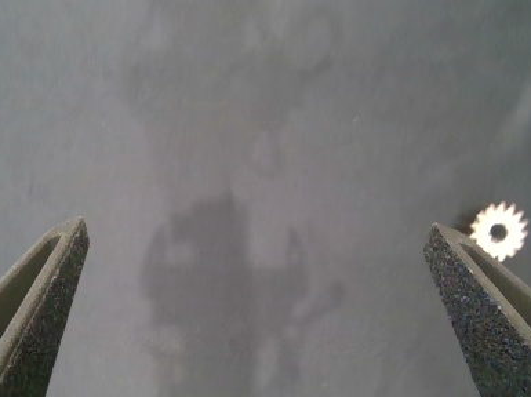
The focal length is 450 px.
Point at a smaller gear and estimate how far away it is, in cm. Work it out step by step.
Pixel: (499, 232)
Opposite edges: (481, 212), (522, 247)
Span in the image = √((522 - 481)² + (247 - 212)²) = 54 px
Actual span ≈ 4.2 cm
Depth = focal length × actual span / span in the image = 450 × 4.2 / 54 = 35.0 cm
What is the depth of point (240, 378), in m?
0.373
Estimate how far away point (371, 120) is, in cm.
34.9
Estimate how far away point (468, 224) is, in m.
0.359
